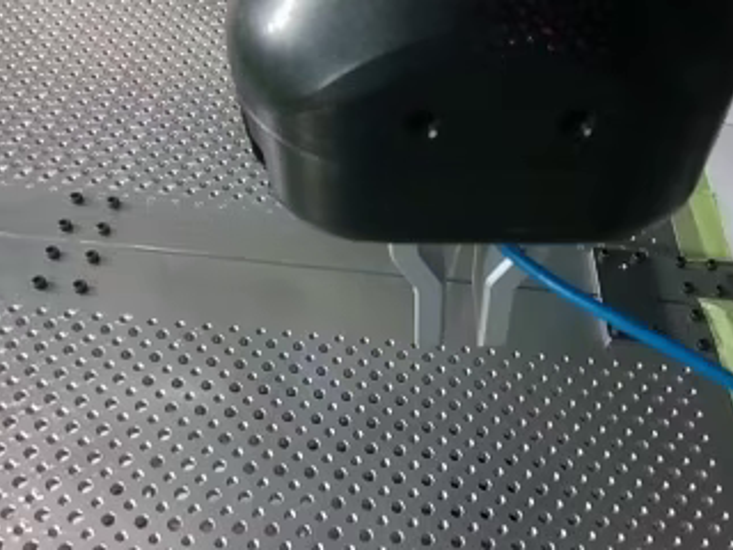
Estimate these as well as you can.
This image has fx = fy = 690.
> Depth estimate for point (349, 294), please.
Point (349, 294) sits about 566 millimetres away.
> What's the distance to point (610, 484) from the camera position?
About 481 millimetres from the camera.
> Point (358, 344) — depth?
Point (358, 344) sits about 536 millimetres away.
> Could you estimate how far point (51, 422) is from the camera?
477 millimetres from the camera.
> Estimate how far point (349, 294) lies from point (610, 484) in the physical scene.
Just about 244 millimetres.
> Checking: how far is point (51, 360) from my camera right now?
Approximately 511 millimetres.
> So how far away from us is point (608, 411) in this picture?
Looks like 517 millimetres.
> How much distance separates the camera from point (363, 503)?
463 millimetres or so.
